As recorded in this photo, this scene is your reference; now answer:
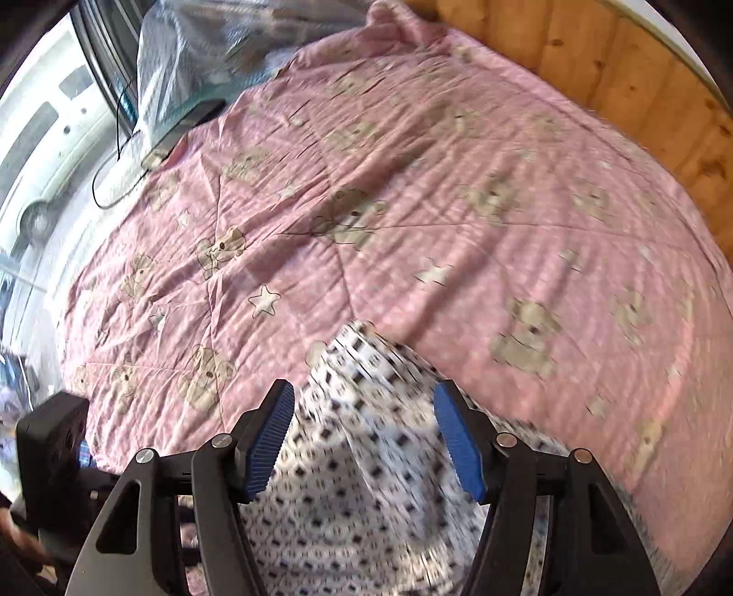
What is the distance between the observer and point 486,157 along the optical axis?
0.781 feet

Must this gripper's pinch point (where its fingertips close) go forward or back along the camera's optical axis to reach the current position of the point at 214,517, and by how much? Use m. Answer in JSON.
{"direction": "back", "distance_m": 0.084}

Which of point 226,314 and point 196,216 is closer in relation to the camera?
point 226,314

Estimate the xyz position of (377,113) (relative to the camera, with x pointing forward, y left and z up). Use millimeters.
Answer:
(276, -18, 235)

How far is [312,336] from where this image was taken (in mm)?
209

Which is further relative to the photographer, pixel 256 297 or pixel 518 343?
pixel 256 297

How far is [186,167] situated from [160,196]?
5.5cm

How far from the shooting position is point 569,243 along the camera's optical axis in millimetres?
202

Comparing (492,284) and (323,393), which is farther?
(492,284)

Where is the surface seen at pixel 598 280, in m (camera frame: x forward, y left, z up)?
(0.189, -0.213, 0.028)

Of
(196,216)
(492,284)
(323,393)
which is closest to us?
(323,393)

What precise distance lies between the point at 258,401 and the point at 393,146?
0.266m

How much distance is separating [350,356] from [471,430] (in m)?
0.101

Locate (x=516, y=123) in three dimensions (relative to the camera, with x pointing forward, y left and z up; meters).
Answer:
(0.249, -0.187, 0.231)

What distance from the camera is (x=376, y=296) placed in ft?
0.695

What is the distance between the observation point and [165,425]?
0.202 metres

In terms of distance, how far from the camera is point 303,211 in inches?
9.40

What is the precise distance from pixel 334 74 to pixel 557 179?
13.39 inches

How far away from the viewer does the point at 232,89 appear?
1.169 feet

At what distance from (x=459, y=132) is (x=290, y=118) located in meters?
0.211

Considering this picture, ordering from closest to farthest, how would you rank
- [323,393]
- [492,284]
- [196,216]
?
1. [323,393]
2. [492,284]
3. [196,216]

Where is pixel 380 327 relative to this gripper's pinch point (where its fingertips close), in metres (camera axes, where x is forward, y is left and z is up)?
(0.075, -0.012, 0.026)

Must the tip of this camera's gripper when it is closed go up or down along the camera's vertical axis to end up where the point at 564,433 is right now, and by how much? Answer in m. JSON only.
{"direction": "down", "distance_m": 0.056}

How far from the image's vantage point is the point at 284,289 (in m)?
0.223

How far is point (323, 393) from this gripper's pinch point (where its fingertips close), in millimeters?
49

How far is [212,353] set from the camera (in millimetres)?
216

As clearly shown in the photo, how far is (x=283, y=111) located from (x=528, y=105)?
33.6cm
